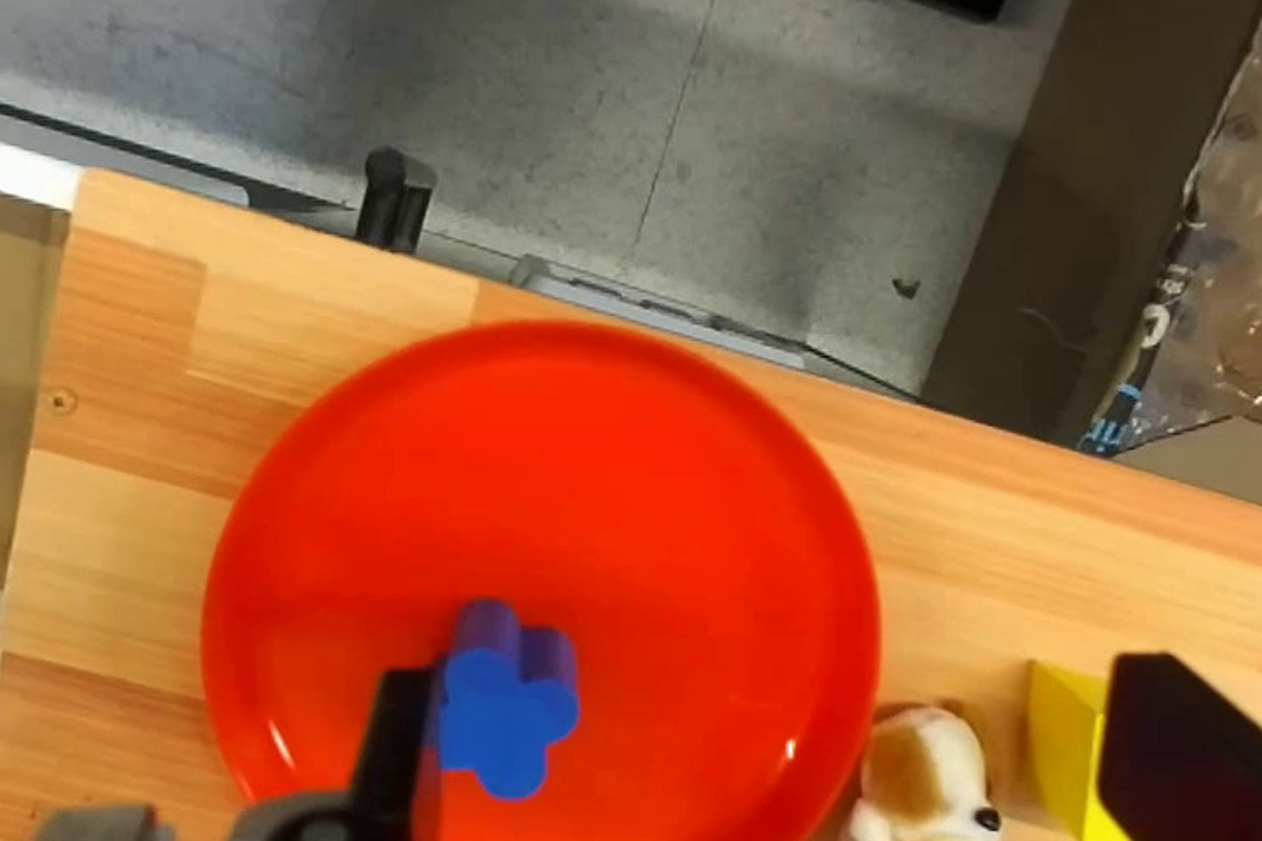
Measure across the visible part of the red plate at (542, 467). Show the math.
True size ≈ 18.1 cm
Edges: (245, 488), (864, 728)
Apparent size = √((864 - 245)² + (728 - 488)²) = 664 px
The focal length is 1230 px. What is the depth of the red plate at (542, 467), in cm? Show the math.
Distance = focal length · true size / apparent size = 1230 · 18.1 / 664 = 33.5 cm
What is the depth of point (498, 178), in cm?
91.1
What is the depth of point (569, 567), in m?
0.342
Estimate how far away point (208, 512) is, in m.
0.336
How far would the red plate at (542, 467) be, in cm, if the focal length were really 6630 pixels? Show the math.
Distance = focal length · true size / apparent size = 6630 · 18.1 / 664 = 180.7 cm
